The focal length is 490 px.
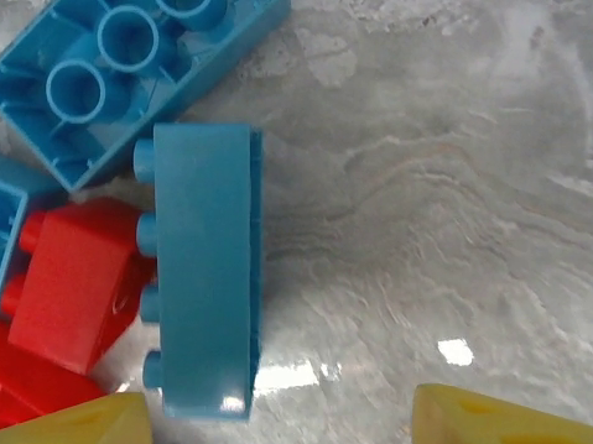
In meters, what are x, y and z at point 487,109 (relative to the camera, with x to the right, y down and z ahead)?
(0.047, -0.028, 0.122)

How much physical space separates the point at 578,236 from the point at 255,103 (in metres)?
0.09

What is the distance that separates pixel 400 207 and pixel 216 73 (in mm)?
57

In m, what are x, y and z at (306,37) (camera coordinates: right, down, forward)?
(0.002, -0.046, 0.120)

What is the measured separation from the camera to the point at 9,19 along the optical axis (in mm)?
120

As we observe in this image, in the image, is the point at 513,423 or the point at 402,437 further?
the point at 402,437

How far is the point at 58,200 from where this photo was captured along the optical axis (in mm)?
117

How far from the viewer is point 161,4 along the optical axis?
0.10m

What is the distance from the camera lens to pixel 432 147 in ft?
0.41

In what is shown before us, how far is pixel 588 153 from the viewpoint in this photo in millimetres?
124

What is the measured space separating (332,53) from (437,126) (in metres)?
0.03

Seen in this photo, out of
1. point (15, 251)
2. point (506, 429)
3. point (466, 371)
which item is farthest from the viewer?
point (466, 371)

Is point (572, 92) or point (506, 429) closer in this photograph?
point (506, 429)

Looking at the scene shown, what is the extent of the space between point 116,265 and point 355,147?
65 mm

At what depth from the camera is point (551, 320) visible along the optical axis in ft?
0.43

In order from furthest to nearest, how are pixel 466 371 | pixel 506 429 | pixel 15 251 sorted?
pixel 466 371
pixel 15 251
pixel 506 429

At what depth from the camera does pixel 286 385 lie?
0.14m

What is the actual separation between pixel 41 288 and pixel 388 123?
90 millimetres

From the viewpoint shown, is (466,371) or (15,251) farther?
(466,371)

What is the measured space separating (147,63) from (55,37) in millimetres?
25

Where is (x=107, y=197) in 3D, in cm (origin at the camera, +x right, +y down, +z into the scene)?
(-5.0, -0.6, 12.4)

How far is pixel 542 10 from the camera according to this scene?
0.12 metres

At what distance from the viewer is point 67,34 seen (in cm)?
10.7
